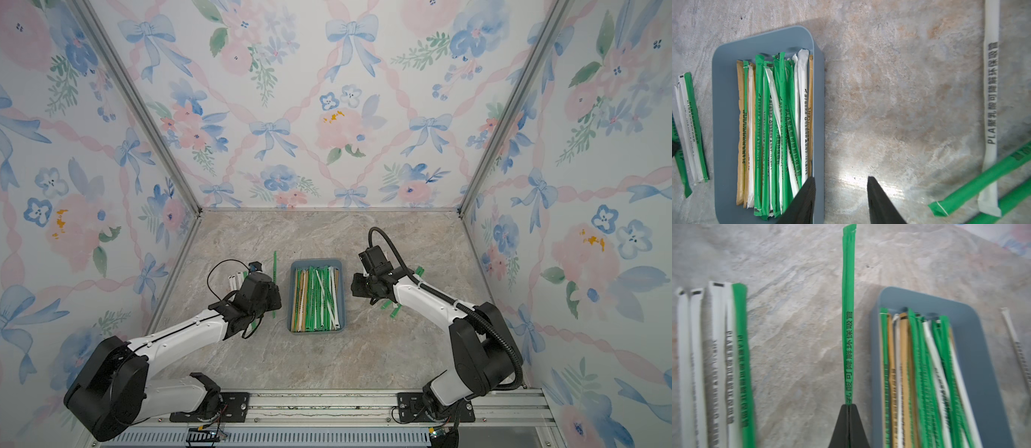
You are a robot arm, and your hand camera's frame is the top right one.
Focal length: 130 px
> What three-part shift, in the hand's frame, reaches the white straw near column 990, row 116? Reply in plain English.
To get to the white straw near column 990, row 116: 14.4 cm right, 2.9 cm up and 4.8 cm forward.
